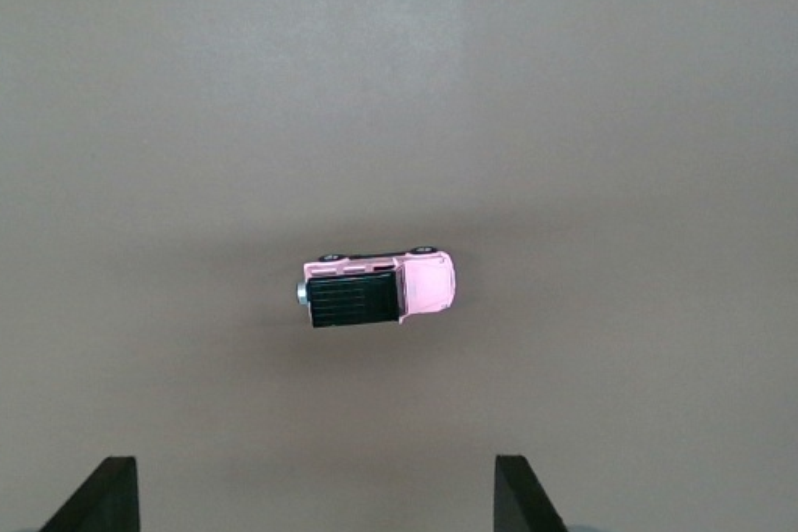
The separation between the fingertips and the jeep near (374, 289) measures 0.29 m.
